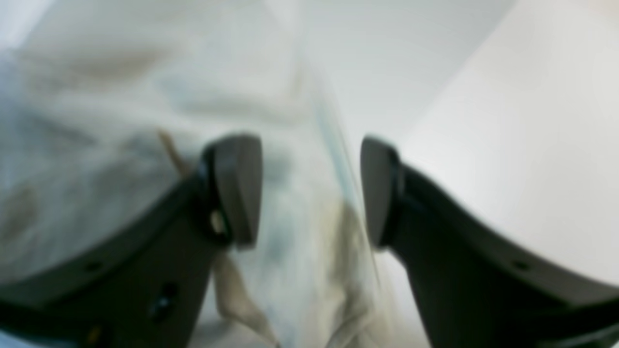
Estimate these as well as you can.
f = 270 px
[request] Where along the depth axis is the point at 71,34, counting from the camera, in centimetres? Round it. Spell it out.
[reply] fifteen centimetres
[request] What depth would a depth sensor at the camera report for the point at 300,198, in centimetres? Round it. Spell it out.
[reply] seventeen centimetres
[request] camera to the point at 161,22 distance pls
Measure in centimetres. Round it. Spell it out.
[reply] sixteen centimetres
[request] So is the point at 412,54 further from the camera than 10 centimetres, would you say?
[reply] yep
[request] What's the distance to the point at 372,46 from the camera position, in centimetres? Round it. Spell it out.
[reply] seventeen centimetres
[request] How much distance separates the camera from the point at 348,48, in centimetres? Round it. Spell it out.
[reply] seventeen centimetres
